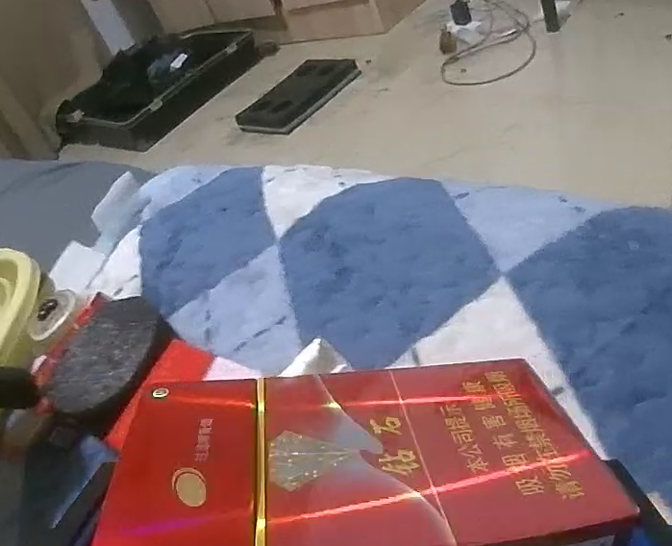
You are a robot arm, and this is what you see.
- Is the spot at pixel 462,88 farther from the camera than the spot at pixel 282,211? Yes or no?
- yes
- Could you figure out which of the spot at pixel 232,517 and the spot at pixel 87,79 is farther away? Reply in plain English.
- The spot at pixel 87,79 is the more distant one.
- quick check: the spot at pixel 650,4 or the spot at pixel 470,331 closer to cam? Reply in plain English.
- That would be the spot at pixel 470,331.
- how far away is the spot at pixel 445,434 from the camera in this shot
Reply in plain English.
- Its depth is about 4.3 in.
